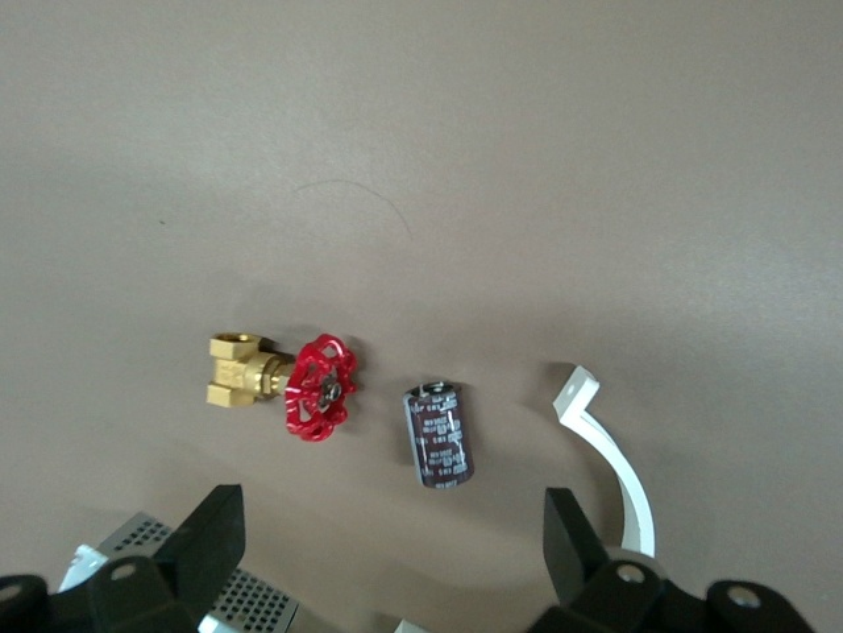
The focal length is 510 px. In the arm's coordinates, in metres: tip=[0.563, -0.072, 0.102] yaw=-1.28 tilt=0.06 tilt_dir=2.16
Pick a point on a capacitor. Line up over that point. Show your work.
Capacitor: at (443, 460)
Going straight down, the gripper lands at: (414, 432)
Offset right in the image ≈ 0.014 m
Offset up in the image ≈ -0.013 m
Image right, in the arm's axes = (cos(yaw), sin(yaw)) = (cos(-1.28), sin(-1.28)) = (0.287, -0.958)
Image up, in the arm's axes = (-sin(yaw), cos(yaw)) = (0.958, 0.287)
Move = offset right × image right + offset up × image up = 0.014 × (0.287, -0.958) + (-0.013) × (0.958, 0.287) = (-0.008, -0.017) m
New position = tip + move = (0.563, -0.072) + (-0.008, -0.017) = (0.555, -0.089) m
Distance to move = √((-0.008)² + (-0.017)²) = 0.019 m
Lined up to begin with (within 0.02 m)? 0.019 < 0.02, so yes
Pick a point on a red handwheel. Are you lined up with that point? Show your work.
Red handwheel: at (320, 383)
Going straight down, the gripper lands at: (414, 432)
Offset right in the image ≈ -0.042 m
Offset up in the image ≈ 0.027 m
Image right, in the arm's axes = (cos(yaw), sin(yaw)) = (cos(-1.28), sin(-1.28)) = (0.287, -0.958)
Image up, in the arm's axes = (-sin(yaw), cos(yaw)) = (0.958, 0.287)
Move = offset right × image right + offset up × image up = -0.042 × (0.287, -0.958) + 0.027 × (0.958, 0.287) = (0.014, 0.048) m
New position = tip + move = (0.563, -0.072) + (0.014, 0.048) = (0.577, -0.024) m
Distance to move = √(0.014² + 0.048²) = 0.050 m
Lined up (within 0.02 m)? 0.050 ≥ 0.02, so no
